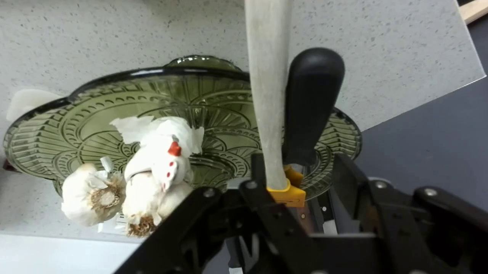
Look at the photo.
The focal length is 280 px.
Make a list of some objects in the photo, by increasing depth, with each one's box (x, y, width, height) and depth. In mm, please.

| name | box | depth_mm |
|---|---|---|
| black handled utensil | [282, 48, 63, 118] | 140 |
| white chicken figurine | [111, 116, 93, 121] | 169 |
| garlic bulb | [122, 172, 41, 65] | 179 |
| green glass bowl | [3, 56, 358, 143] | 214 |
| garlic bulb | [61, 164, 64, 62] | 229 |

